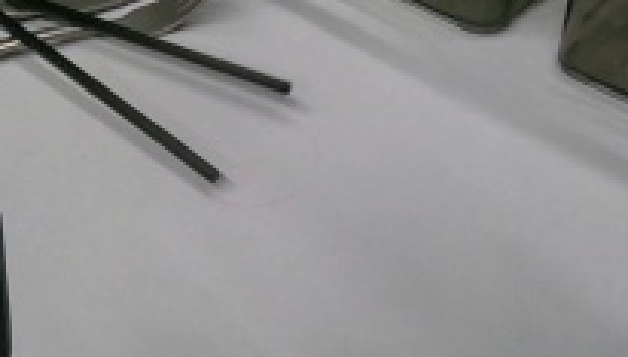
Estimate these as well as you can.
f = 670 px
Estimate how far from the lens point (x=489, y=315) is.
~6 in.
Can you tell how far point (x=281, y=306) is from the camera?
~7 in.
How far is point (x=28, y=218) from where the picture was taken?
~8 in.
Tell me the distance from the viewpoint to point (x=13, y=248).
~8 in.
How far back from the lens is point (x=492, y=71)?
~9 in.
